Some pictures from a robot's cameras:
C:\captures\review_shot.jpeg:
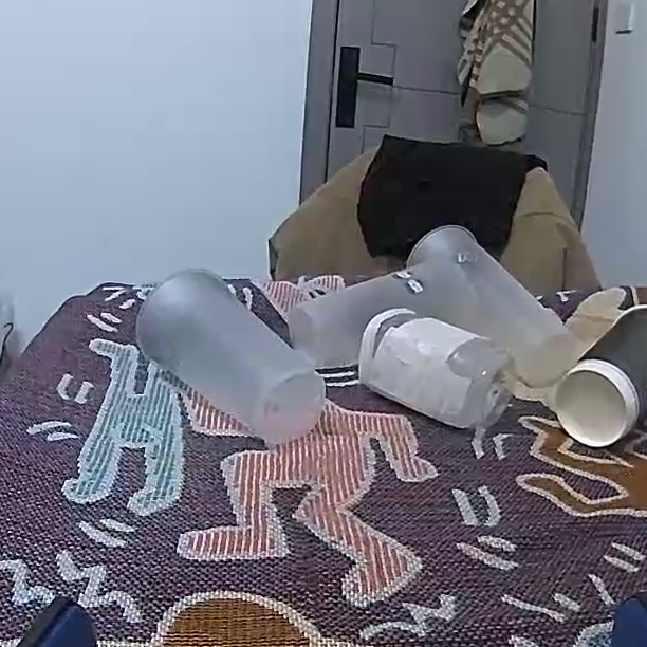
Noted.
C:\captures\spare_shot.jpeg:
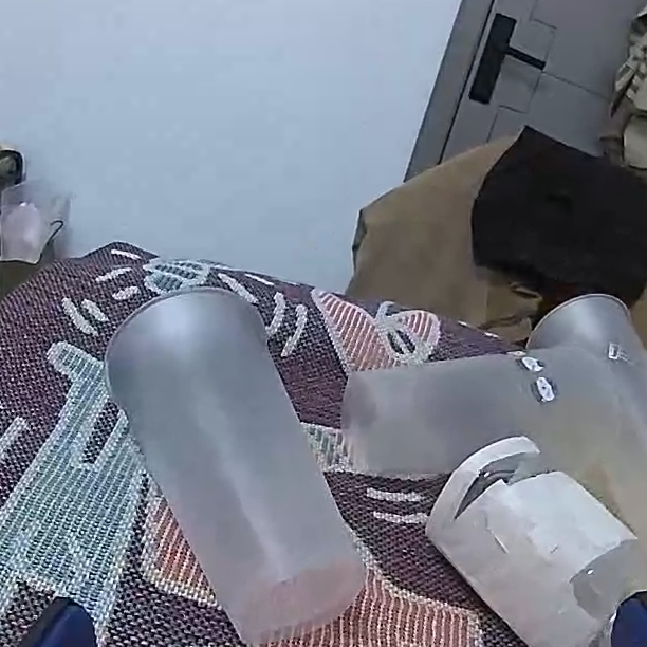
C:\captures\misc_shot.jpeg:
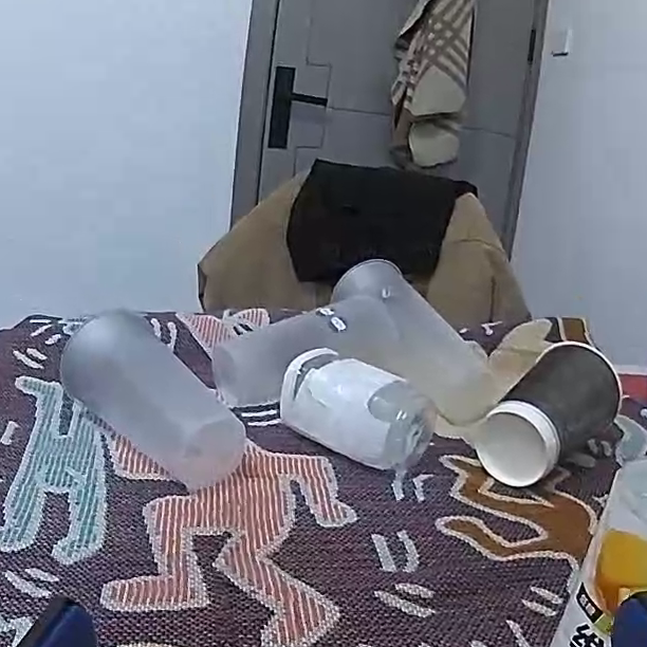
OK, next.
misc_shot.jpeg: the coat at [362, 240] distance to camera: 115.0cm
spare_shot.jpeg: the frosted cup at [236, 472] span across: 6.9cm
